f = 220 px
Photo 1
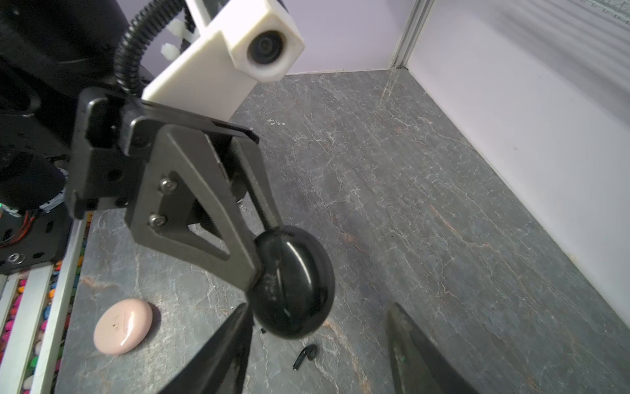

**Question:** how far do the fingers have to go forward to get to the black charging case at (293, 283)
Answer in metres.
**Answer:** 0.008 m.

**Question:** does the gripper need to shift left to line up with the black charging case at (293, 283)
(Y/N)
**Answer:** Y.

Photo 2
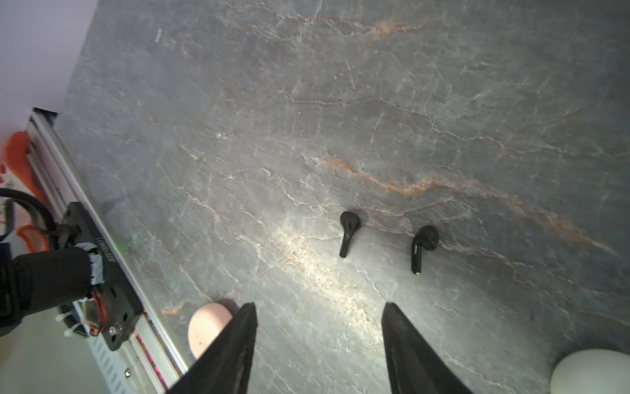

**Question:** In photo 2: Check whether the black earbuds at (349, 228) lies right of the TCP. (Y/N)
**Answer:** Y.

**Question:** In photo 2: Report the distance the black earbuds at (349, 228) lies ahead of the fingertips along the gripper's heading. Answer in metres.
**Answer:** 0.071 m.

